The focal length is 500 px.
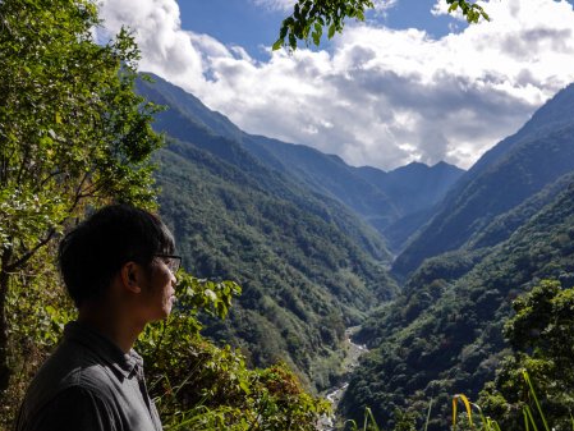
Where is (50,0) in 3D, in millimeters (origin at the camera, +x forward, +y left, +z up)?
(8507, 3863, 3523)

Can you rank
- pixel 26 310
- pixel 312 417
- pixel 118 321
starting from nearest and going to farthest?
pixel 118 321
pixel 312 417
pixel 26 310

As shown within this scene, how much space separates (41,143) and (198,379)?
380 centimetres

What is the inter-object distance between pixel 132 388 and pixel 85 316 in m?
0.32

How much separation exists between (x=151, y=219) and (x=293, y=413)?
395cm

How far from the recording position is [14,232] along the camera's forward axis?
243 inches

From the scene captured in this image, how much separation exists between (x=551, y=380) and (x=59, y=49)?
20.4 meters

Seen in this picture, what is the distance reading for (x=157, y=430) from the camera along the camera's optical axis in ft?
6.57

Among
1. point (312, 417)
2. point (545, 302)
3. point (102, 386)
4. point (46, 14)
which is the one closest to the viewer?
point (102, 386)

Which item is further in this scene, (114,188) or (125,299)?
(114,188)

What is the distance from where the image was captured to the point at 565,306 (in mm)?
18526

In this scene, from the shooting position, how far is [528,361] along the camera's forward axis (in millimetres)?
20287

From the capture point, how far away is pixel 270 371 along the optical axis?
6394mm

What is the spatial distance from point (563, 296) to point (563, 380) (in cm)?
344

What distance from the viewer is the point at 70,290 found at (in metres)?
1.92

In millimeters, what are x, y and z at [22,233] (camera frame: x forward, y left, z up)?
(6136, 3107, -211)

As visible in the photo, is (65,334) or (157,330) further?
(157,330)

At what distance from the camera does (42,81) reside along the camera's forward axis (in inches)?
267

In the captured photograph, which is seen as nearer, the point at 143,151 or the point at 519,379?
the point at 143,151

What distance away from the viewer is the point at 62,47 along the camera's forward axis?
8.39 metres

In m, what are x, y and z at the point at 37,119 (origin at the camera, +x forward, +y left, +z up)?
(6.89, 3.29, 1.27)

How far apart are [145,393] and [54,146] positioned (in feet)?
25.3

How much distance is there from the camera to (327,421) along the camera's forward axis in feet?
19.0
